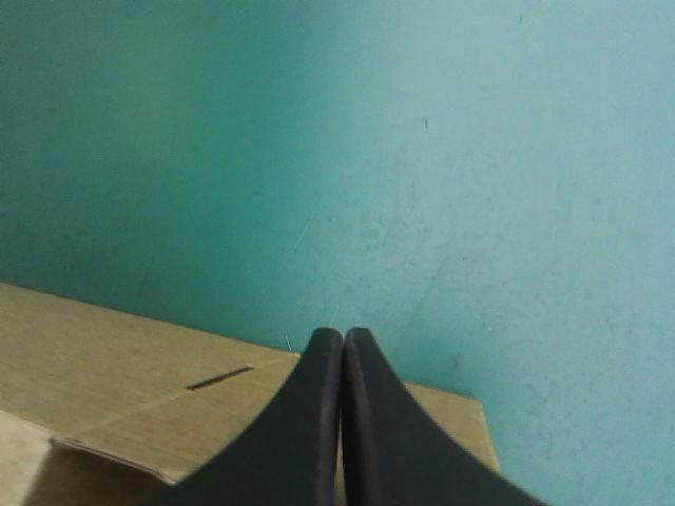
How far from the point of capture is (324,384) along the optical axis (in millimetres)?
92

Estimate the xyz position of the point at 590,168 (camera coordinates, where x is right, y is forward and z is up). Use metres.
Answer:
(0.142, 0.294, 0.034)

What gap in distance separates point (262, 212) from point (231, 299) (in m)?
0.056

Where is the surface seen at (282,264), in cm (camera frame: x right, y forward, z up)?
(-3.3, 31.3, -2.1)

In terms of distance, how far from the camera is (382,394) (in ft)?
0.291

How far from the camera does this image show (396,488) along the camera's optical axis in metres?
0.062

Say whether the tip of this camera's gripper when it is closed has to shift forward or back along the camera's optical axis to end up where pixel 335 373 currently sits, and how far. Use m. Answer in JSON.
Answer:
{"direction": "back", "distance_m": 0.026}

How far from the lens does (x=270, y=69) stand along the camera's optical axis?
0.345 m

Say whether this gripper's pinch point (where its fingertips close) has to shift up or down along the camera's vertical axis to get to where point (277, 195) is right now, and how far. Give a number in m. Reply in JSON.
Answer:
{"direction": "up", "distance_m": 0.053}

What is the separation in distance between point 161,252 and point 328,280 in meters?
0.109

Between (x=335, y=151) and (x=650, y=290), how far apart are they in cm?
18.9

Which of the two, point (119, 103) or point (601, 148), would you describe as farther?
point (119, 103)

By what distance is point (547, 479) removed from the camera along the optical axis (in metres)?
0.263

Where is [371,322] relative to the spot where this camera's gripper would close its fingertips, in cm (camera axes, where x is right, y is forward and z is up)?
(1.9, 17.3, -2.1)

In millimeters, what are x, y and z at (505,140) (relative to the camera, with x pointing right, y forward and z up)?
(99, 307, 52)

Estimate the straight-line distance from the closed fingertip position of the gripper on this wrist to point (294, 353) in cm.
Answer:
18.2

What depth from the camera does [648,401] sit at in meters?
0.262

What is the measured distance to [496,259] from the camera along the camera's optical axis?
291mm

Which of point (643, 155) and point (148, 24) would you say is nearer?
point (643, 155)

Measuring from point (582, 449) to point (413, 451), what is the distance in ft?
0.772

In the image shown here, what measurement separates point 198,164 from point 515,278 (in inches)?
8.11

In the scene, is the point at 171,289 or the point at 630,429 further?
the point at 171,289

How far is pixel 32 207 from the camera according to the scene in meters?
0.353

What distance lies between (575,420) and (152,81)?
33.0cm

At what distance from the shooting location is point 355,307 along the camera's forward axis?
0.299 metres
